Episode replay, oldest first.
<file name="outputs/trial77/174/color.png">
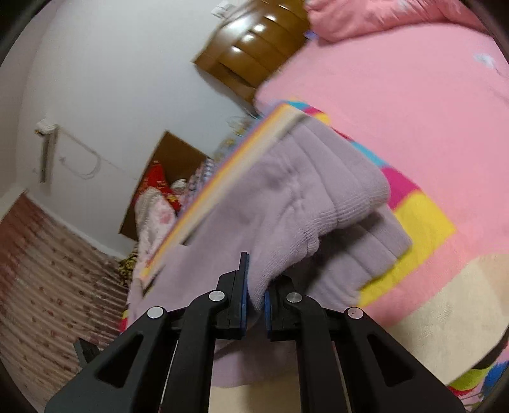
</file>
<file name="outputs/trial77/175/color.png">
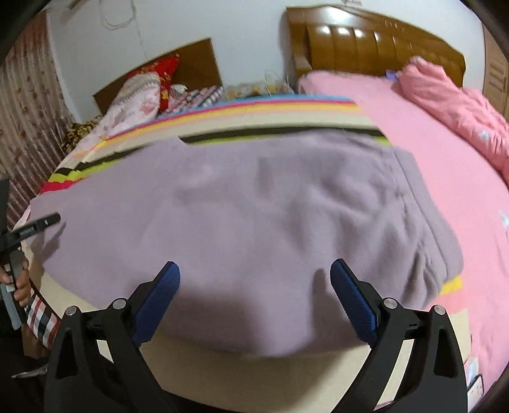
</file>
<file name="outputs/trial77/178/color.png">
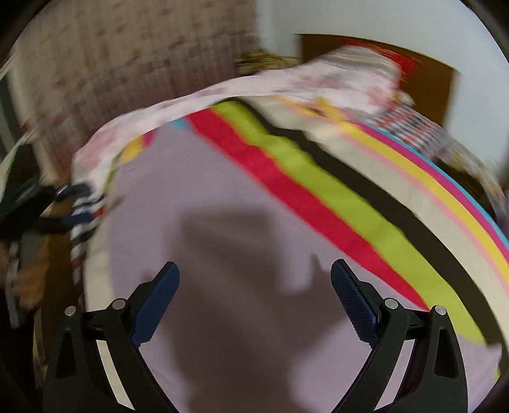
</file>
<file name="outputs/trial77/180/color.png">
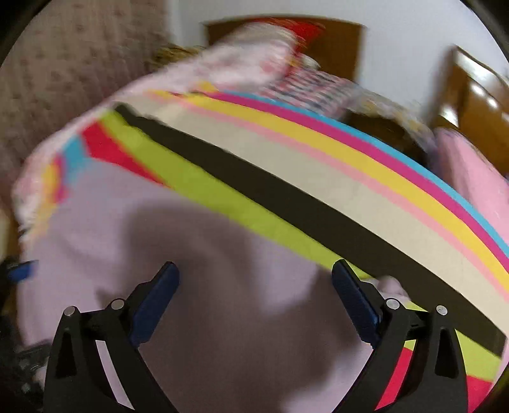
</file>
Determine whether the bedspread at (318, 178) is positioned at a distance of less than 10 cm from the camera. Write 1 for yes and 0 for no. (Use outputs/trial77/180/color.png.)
0
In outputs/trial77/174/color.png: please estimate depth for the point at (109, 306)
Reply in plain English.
About 163 cm.
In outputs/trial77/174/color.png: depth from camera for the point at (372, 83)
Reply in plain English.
Approximately 31 cm.
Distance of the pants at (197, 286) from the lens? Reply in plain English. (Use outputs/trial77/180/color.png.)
Around 11 cm.
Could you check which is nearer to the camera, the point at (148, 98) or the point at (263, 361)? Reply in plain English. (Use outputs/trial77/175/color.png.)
Closer: the point at (263, 361)
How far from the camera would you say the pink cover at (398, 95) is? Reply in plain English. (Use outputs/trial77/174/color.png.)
About 24 cm.
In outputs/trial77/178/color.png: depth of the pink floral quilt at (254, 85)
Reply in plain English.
Its depth is about 96 cm.
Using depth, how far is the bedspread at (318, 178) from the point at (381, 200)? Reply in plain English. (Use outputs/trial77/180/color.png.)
Somewhere around 9 cm.
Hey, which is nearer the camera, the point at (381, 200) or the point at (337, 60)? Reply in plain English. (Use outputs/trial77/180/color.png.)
The point at (381, 200) sits closer.
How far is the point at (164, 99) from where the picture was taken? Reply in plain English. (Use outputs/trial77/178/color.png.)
It's roughly 143 cm from the lens.
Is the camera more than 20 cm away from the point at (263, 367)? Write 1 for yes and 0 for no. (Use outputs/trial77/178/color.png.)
0
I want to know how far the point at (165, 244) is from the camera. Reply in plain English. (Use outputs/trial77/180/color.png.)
Roughly 13 cm from the viewpoint.
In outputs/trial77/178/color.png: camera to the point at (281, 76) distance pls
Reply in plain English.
Its depth is about 107 cm.
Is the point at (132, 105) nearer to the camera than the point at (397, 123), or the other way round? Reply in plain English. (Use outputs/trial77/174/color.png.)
The point at (397, 123), by the look of it.
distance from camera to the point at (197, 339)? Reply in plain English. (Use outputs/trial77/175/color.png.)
The depth is 11 cm.
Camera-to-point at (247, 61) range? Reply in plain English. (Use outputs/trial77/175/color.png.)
126 cm or so.
